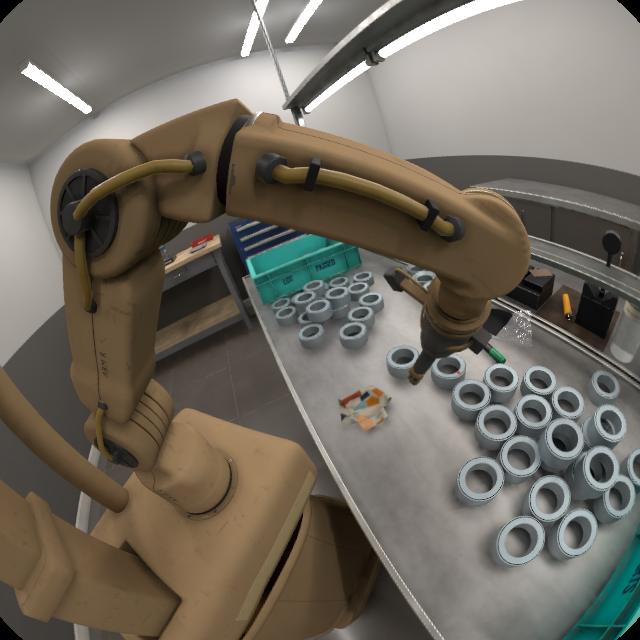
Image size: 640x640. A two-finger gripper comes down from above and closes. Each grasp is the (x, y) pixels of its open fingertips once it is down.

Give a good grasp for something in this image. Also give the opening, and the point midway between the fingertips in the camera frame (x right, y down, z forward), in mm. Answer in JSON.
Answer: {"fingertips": [[555, 308], [575, 310]], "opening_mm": 62, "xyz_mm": [617, -27, 457]}

